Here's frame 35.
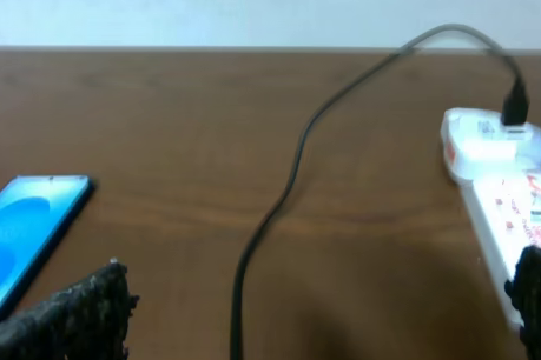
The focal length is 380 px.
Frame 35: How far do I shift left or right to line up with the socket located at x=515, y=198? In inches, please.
Right by 5.8 in.

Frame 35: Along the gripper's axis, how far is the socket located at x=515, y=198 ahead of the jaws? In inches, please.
6.6 in.

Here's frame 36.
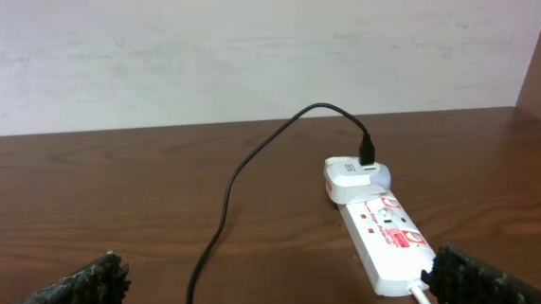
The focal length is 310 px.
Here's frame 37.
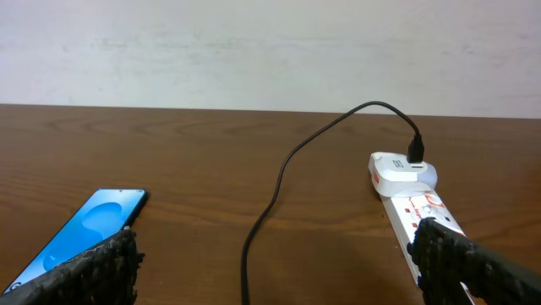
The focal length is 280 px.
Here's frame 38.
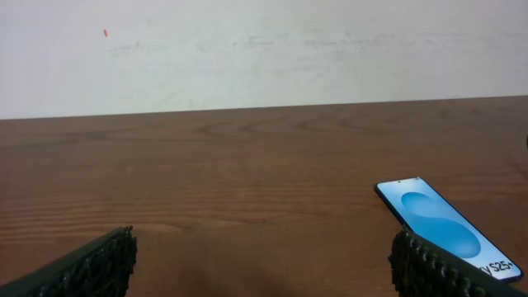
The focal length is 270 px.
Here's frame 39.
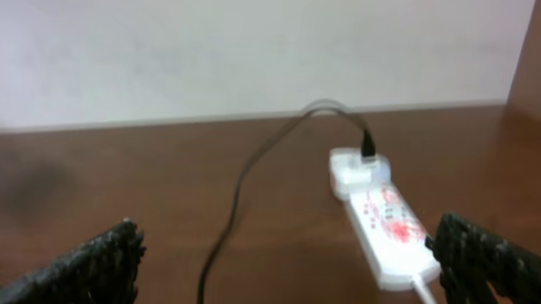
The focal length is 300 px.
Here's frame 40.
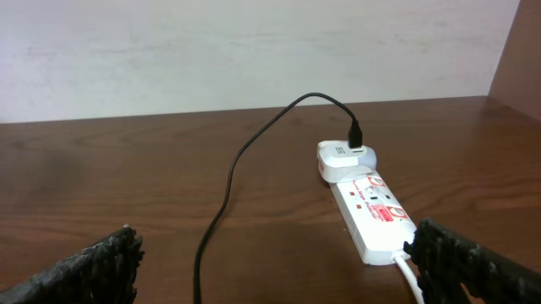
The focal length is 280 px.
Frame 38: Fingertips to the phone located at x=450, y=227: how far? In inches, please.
12.0 in.

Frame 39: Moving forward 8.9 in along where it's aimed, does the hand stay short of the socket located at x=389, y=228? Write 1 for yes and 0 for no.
0

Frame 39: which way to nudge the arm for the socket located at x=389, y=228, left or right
Right.

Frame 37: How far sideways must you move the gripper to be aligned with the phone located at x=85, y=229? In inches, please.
Left by 8.4 in.

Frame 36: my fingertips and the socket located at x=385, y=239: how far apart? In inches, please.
9.3 in.

